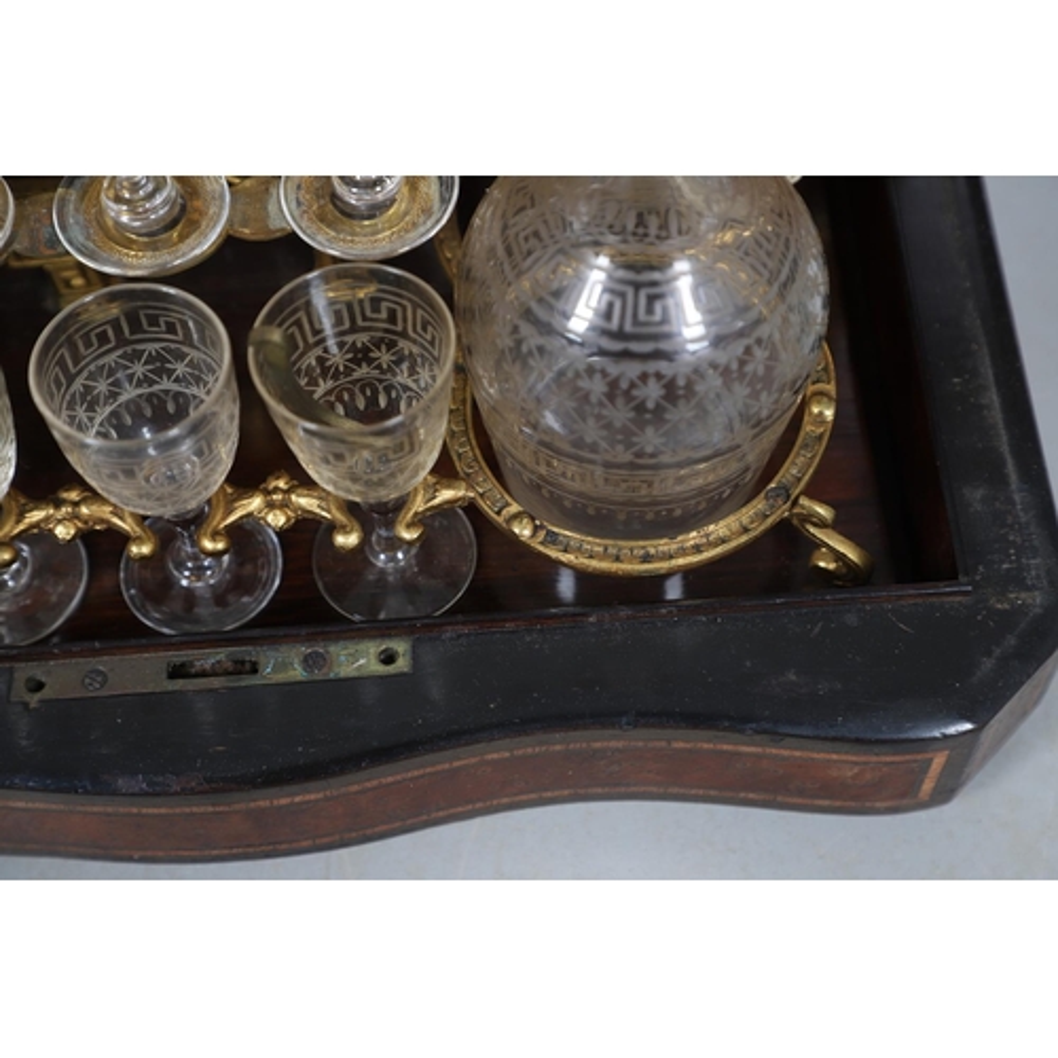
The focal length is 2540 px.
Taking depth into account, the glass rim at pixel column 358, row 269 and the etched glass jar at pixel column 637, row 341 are 6.7 centimeters apart.
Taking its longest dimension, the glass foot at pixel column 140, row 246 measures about 4.0 centimeters.
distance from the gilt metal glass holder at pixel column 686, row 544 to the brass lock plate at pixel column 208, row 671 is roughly 11.4 centimeters
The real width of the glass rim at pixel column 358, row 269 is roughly 4.4 centimeters.
